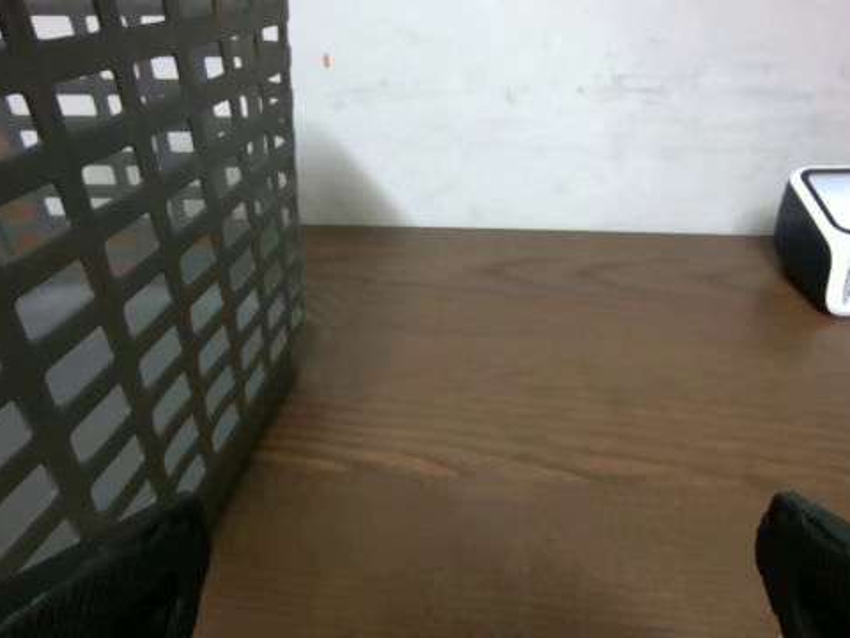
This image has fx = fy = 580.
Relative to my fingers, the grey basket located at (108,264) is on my left.
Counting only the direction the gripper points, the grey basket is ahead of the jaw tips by 0.096 m.
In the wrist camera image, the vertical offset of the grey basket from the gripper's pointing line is 0.009 m up.
